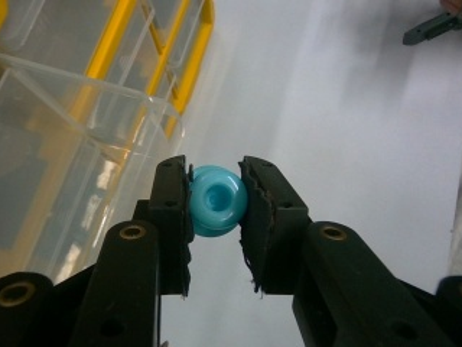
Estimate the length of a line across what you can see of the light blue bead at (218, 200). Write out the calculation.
Physical size ≈ 2.1 cm
Endpoints: (215, 235), (221, 168)
Apparent size = √((221 - 215)² + (235 - 168)²) = 67 px
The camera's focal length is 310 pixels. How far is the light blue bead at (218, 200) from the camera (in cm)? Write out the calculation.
Depth = focal length × physical size / apparent size = 310 × 2.1 / 67 = 9.7 cm
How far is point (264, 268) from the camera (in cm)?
8.1
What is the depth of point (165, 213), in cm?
7.8
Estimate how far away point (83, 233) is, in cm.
26.1
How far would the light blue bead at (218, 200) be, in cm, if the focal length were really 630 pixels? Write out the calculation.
Depth = focal length × physical size / apparent size = 630 × 2.1 / 67 = 19.7 cm
